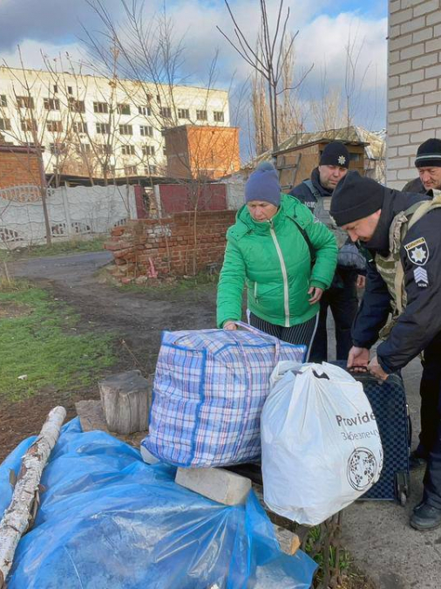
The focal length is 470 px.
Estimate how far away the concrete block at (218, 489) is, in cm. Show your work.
Edge pixels: (176, 470), (248, 495)
Actual size ≈ 26.1 cm
Size in pixels = sqrt((248 - 176)^2 + (495 - 470)^2) = 76 px
Depth = focal length * actual size / size in pixels = 470 * 26.1 / 76 = 161.4 cm
